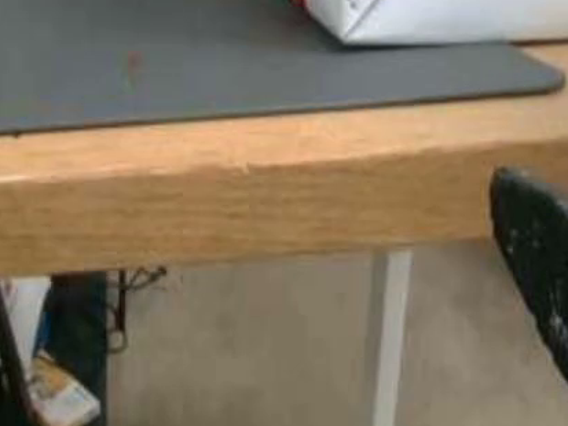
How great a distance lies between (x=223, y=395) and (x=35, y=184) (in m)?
1.268

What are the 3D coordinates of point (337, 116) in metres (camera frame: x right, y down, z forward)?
(0.015, -0.022, 0.204)

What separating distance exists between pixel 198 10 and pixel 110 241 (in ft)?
0.528

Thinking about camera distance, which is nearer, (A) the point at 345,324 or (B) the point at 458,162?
(B) the point at 458,162

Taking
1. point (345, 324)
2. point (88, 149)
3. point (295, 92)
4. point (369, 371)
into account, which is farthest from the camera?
point (345, 324)

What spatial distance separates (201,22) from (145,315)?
135.3 centimetres

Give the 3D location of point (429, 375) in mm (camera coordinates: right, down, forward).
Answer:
(283, 244, 1449)

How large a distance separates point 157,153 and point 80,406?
3.572ft

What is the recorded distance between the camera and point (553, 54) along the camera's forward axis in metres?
0.259

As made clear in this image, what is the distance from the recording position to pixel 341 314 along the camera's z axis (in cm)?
165.4

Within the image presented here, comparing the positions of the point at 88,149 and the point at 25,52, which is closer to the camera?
the point at 88,149

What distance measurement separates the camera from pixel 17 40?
0.880 ft

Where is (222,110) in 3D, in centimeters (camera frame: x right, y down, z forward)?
(-1.9, -2.3, 20.3)

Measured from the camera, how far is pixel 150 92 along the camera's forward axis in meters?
0.216

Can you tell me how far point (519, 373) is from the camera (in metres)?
1.483

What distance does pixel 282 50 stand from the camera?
0.838 ft

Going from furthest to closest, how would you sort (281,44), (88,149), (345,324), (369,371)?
(345,324), (369,371), (281,44), (88,149)

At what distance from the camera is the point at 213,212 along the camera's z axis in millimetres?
179

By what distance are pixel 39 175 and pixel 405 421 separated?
4.074 feet

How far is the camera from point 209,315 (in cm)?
161.2

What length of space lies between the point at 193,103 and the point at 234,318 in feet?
4.666

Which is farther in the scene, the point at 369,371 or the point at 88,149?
the point at 369,371

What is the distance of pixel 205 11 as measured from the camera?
309 millimetres
